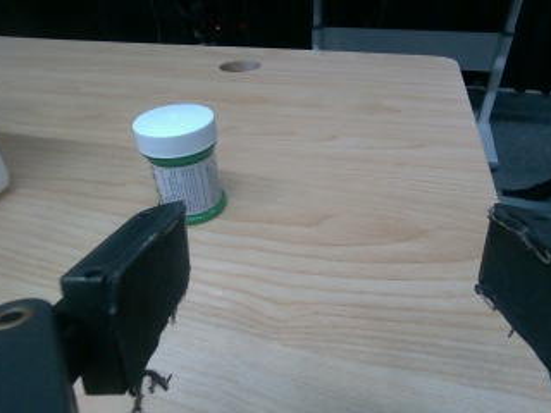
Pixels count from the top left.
> Which of these is closer to the viewer: the surface at (x=295, y=308) or the jar at (x=179, y=160)?
The surface at (x=295, y=308).
> Farther one, the surface at (x=64, y=319) or the surface at (x=174, y=363)?
The surface at (x=174, y=363).
> When you look at this photo, can you tell me which of the two, the surface at (x=198, y=295) or the surface at (x=360, y=88), is positioned farther away from the camera that took it?
The surface at (x=360, y=88).
> What depth does the camera see the surface at (x=253, y=197) at?
22.7 cm.
